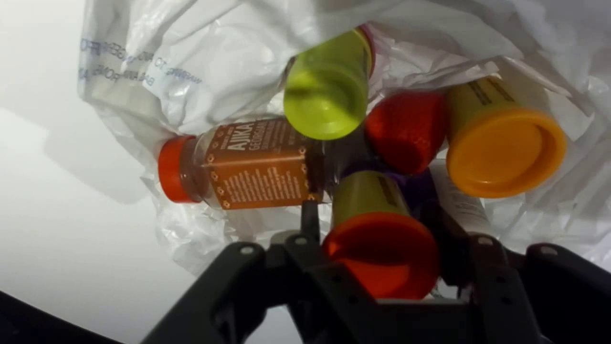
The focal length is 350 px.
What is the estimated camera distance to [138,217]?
31.1 centimetres

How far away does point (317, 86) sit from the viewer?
0.492 feet

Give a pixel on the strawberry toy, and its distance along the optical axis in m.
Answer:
(405,131), 0.178 m

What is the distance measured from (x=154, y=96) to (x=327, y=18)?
0.361 feet

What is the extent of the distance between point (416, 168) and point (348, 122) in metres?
0.05

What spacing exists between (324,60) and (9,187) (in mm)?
309

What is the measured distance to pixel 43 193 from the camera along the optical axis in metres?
0.30

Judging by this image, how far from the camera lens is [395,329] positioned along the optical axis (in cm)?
7.5

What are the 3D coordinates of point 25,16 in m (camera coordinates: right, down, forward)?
(-0.160, -0.089, 0.199)

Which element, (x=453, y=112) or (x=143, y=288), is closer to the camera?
(x=453, y=112)

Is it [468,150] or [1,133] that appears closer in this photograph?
[468,150]

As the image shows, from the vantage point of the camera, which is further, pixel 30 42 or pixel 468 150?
pixel 30 42

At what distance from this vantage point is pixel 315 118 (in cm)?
15.7

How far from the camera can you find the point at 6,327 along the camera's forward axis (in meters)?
0.47

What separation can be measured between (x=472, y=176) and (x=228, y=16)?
0.14m

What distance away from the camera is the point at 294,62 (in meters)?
0.17

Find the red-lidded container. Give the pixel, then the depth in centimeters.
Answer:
[382, 255], 14.4 centimeters

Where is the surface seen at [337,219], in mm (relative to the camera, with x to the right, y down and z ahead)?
(13, 20, 156)

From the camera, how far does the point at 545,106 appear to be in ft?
0.53
